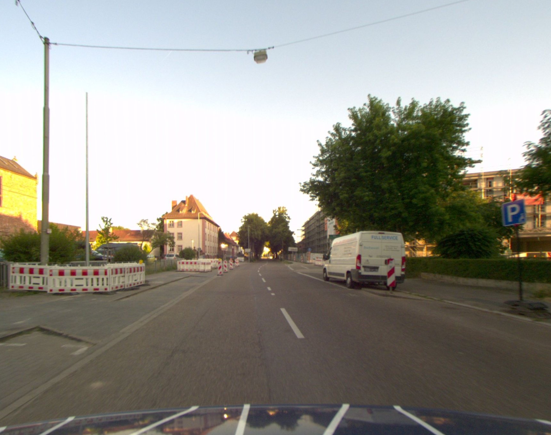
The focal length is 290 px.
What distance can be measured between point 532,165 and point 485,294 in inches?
203

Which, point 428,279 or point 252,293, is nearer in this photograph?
point 252,293

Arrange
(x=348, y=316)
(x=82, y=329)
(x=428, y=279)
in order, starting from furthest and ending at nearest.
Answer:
(x=428, y=279) → (x=348, y=316) → (x=82, y=329)

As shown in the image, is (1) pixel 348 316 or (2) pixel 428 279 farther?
(2) pixel 428 279

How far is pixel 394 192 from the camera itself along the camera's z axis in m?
17.9

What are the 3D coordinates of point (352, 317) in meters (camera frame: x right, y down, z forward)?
(1.98, 2.61, 7.56)

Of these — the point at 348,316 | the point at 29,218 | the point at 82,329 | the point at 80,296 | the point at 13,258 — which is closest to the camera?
the point at 82,329

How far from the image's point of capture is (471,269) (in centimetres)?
1474

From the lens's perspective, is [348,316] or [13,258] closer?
[348,316]

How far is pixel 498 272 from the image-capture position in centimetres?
1325

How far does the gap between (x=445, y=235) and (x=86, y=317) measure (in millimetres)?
19062

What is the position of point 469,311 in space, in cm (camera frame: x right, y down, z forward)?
(571, 283, 899)

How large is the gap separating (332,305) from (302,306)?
0.96 meters

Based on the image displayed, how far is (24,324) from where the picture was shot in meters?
6.25

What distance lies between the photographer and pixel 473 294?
39.5 feet

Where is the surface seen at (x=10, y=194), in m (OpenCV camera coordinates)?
(-48.71, -4.33, 50.25)

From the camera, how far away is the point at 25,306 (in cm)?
846

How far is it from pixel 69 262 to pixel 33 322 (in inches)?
384

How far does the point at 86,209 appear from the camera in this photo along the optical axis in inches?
565

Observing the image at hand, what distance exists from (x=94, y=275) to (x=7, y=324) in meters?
4.30

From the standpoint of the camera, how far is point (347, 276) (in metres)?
13.4

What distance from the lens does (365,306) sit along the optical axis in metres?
9.11

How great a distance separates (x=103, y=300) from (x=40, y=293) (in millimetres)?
2762
